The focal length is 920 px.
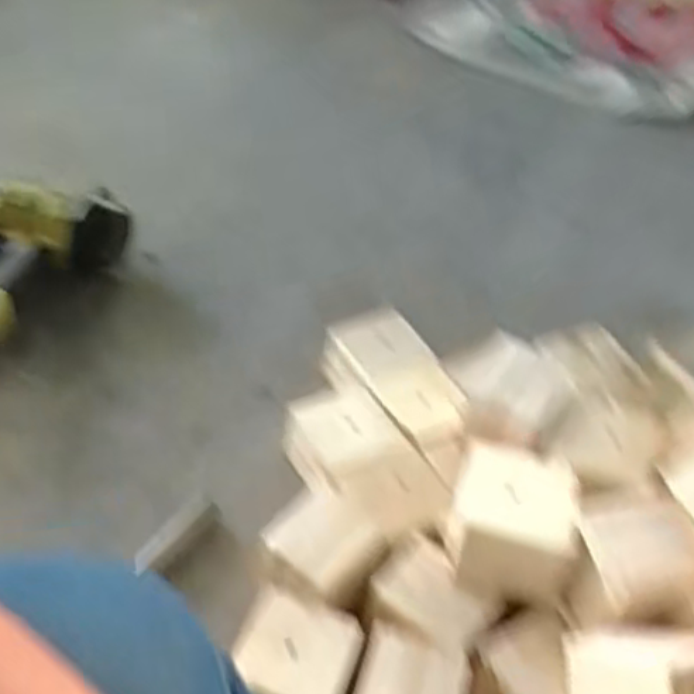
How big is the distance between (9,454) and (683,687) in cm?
70.0

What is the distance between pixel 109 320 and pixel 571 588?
2.121 ft

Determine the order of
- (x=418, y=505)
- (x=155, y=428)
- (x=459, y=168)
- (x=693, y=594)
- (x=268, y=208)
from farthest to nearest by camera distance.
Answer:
(x=459, y=168) > (x=268, y=208) > (x=155, y=428) > (x=418, y=505) > (x=693, y=594)

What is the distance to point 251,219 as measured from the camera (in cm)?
144.7

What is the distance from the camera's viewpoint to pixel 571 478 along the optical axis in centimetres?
85.0

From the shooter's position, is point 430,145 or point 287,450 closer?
point 287,450

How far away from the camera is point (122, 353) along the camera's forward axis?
3.699ft

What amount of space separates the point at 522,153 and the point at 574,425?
2.634 ft

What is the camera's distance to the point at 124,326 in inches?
45.48

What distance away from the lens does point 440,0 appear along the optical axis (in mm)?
2446

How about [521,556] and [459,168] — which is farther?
[459,168]

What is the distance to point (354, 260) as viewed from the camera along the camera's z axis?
1520 mm

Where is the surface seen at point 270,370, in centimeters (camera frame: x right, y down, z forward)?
(-9.5, 2.8, 112.5)

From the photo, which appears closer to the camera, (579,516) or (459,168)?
(579,516)

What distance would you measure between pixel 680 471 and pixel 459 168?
0.888 meters

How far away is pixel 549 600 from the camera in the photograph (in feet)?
2.734

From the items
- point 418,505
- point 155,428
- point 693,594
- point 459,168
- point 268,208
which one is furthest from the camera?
point 459,168

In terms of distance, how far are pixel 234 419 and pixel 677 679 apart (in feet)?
1.784

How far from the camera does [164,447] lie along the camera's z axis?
105.3 centimetres

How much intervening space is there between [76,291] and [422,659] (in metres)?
0.657

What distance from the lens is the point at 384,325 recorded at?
110.8cm

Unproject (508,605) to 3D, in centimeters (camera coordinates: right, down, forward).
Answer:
(14.0, 22.8, 84.9)

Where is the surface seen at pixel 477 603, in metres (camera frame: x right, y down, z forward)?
(0.112, 0.224, 0.842)
